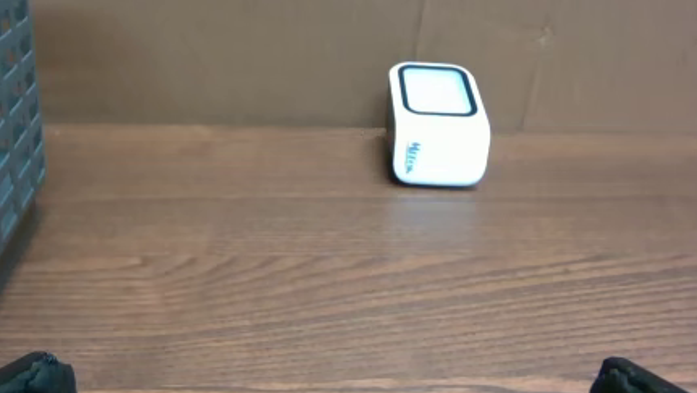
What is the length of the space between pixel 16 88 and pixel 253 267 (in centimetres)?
19.9

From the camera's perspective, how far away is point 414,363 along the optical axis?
0.32 meters

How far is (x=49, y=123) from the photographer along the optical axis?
58.4 cm

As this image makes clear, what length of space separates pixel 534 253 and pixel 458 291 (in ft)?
0.29

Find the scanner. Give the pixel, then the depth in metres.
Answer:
[439,123], 0.493 metres

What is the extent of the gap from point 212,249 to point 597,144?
47.6 cm

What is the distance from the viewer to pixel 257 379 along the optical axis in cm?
30.0

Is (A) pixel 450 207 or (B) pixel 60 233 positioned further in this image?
(A) pixel 450 207

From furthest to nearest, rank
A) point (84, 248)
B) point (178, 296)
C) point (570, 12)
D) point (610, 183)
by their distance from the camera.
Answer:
1. point (570, 12)
2. point (610, 183)
3. point (84, 248)
4. point (178, 296)

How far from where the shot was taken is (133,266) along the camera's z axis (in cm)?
37.9

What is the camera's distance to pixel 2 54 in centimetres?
30.2

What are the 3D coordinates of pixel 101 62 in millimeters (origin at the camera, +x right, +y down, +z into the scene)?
(-276, -150, 571)

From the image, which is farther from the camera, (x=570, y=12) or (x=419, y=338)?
(x=570, y=12)

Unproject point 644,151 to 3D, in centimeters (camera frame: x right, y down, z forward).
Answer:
(34.8, -5.3, 63.3)

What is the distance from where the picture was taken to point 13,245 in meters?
0.39

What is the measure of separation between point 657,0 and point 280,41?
42.6 centimetres

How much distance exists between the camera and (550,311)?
14.69 inches

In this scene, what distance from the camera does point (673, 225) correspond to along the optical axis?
48.9 centimetres
